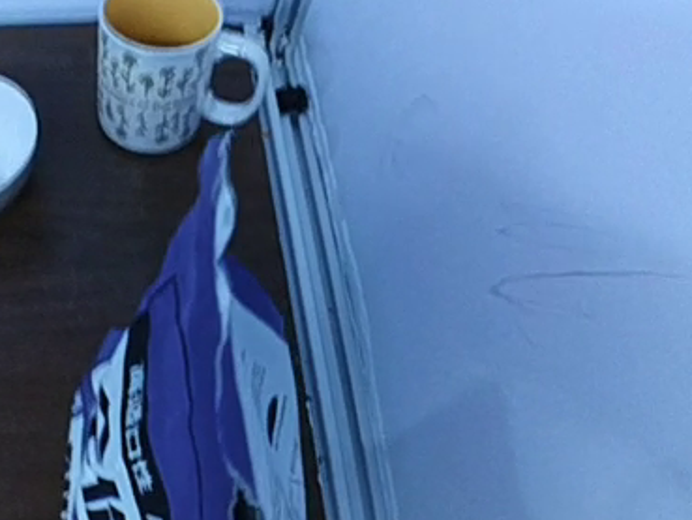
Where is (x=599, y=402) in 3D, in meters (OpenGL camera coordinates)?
(0.116, -0.063, -0.270)

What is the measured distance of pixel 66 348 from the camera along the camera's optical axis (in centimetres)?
39.9

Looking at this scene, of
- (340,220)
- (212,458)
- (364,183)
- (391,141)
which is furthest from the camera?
(340,220)

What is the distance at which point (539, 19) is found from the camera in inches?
11.91

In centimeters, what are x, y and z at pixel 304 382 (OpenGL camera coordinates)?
(-2.9, -8.7, -44.9)

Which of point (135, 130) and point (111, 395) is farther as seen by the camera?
point (135, 130)

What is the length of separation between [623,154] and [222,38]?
0.29 meters

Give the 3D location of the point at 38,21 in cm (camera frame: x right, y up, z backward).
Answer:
(-28.3, 22.9, -52.2)

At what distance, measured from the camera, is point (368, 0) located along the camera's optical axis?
0.47m

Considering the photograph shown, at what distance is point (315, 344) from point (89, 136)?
24.7 cm

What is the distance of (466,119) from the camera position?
368mm

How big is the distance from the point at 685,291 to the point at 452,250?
0.17 metres

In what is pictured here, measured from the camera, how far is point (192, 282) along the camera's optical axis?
0.14m

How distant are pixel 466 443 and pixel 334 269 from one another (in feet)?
0.62

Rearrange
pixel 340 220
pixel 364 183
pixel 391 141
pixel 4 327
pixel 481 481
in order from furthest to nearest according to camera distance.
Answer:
pixel 340 220 > pixel 364 183 > pixel 391 141 > pixel 4 327 > pixel 481 481

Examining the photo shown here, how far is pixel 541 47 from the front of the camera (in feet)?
1.00

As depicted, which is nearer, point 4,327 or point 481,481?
point 481,481

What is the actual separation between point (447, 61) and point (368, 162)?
12.2cm

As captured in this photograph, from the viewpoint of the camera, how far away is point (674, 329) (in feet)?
0.77

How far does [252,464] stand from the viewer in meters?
0.12

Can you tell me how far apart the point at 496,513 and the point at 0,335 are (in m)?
0.34

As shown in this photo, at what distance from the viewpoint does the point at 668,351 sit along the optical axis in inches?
9.27

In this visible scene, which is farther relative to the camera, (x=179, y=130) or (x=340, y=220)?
(x=340, y=220)
